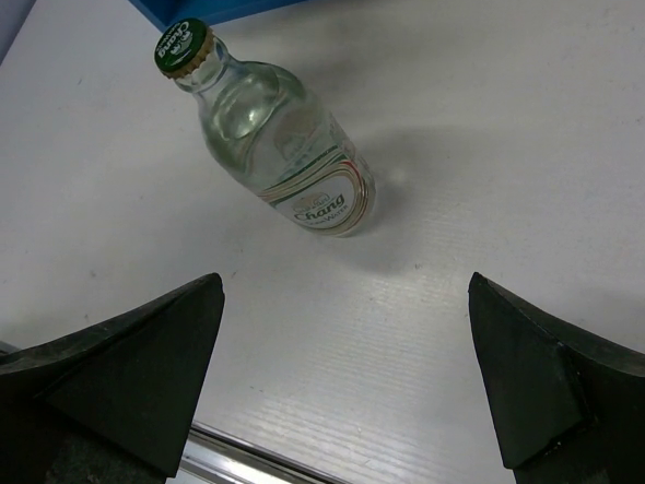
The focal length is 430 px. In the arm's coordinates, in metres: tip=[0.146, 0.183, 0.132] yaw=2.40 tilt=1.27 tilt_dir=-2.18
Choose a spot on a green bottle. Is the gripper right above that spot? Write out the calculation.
Green bottle: at (270, 132)
Going straight down, the gripper lands at: (432, 335)
Gap right in the picture ≈ -0.037 m
Gap up in the picture ≈ 0.073 m
Picture right, in the arm's axes = (cos(yaw), sin(yaw)) = (cos(2.40), sin(2.40)) = (-0.737, 0.675)
Picture up, in the arm's axes = (-sin(yaw), cos(yaw)) = (-0.675, -0.737)
Move = gap right × picture right + gap up × picture up = -0.037 × (-0.737, 0.675) + 0.073 × (-0.675, -0.737) = (-0.022, -0.079) m
Target = tip + move = (0.146, 0.183) + (-0.022, -0.079) = (0.124, 0.104) m
Length of the move = √((-0.022)² + (-0.079)²) = 0.082 m
Lined up (within 0.02 m)? 0.082 ≥ 0.02, so no
